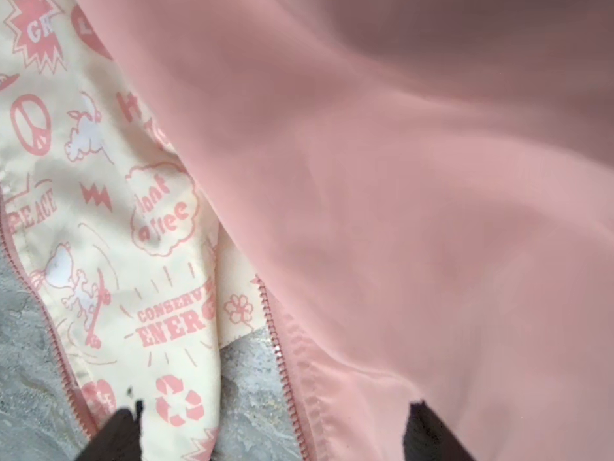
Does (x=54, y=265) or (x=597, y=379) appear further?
(x=54, y=265)

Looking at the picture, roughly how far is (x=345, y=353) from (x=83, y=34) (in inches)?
7.29

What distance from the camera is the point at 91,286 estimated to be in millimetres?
232

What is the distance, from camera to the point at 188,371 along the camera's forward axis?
223 millimetres

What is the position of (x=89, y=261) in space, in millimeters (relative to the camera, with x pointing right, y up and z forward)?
(-115, -15, 225)

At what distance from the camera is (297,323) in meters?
0.216

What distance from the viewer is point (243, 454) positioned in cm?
26.8

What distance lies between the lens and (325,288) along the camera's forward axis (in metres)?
0.201

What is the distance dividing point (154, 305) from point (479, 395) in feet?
0.517

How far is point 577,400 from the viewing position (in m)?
0.203

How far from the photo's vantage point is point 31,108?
0.210 metres

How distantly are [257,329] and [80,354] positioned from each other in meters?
0.109

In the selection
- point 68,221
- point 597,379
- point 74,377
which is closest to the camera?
point 597,379

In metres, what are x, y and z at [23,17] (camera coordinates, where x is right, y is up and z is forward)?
(-0.143, 0.100, 0.201)

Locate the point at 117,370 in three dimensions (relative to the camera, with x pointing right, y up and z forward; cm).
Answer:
(-10.5, -7.1, 24.1)

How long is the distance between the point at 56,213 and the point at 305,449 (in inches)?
7.07

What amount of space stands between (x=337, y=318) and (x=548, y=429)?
0.337 feet

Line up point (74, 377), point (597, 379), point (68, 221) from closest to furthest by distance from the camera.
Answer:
1. point (597, 379)
2. point (68, 221)
3. point (74, 377)

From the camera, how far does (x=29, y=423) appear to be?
309 mm

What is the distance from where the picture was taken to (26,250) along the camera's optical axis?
9.34 inches

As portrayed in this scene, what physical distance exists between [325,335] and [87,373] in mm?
148

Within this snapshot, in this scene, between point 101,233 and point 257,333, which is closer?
point 101,233
